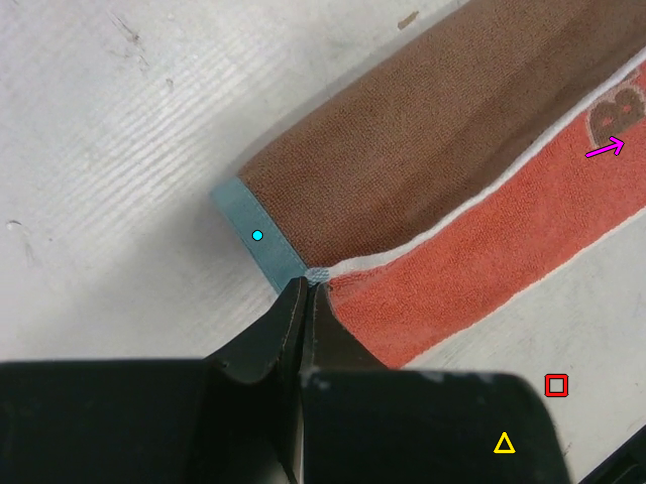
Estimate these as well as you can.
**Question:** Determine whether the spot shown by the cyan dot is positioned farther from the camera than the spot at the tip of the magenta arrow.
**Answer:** no

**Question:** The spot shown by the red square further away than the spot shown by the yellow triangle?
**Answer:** yes

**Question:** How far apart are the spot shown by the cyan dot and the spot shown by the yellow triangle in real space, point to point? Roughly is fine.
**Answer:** approximately 15cm

